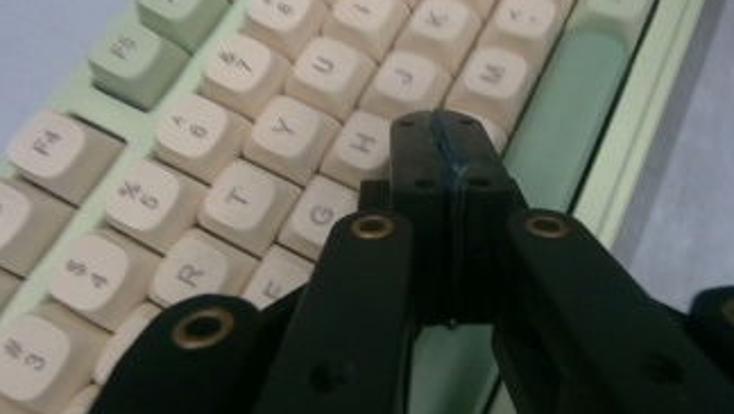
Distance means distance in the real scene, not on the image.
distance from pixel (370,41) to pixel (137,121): 6.1 centimeters
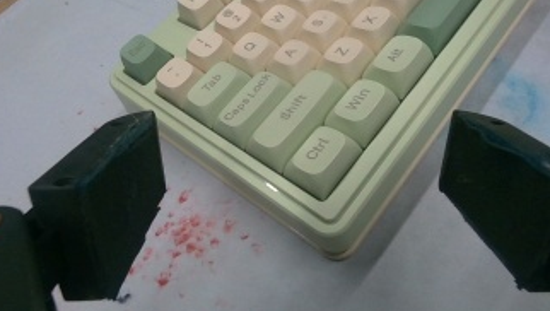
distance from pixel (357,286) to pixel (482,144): 6.4 centimeters
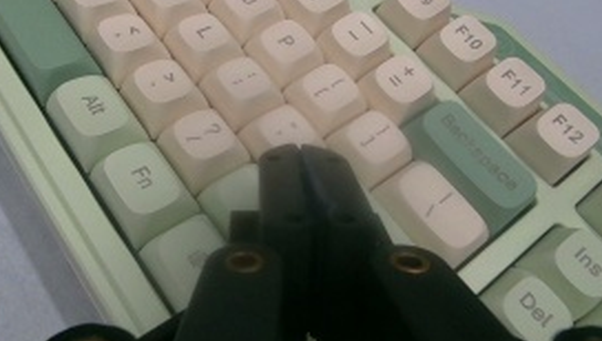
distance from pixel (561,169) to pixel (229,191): 9.1 centimeters
